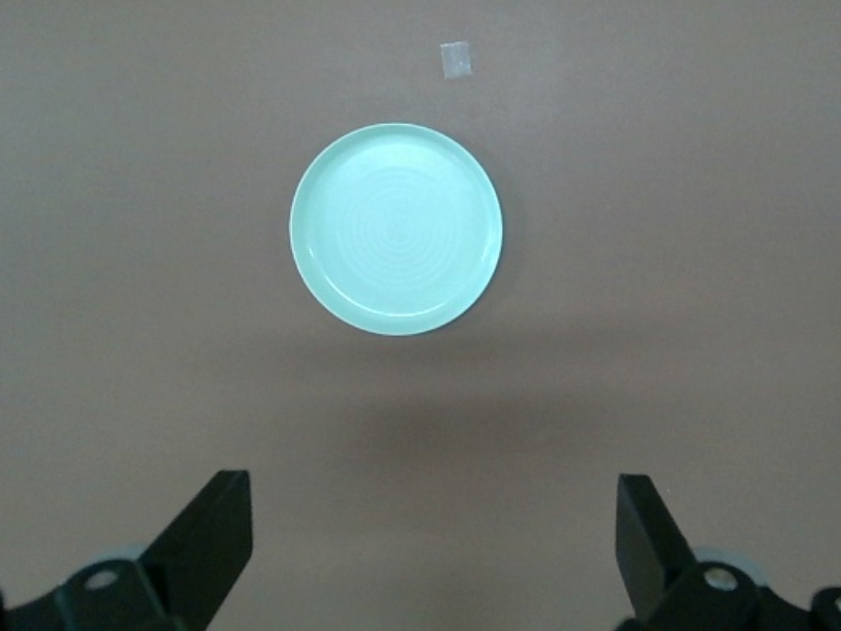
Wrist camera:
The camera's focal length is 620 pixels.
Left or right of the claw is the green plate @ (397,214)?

Left

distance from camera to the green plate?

55 cm

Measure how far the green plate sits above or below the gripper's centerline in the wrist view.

6 cm up

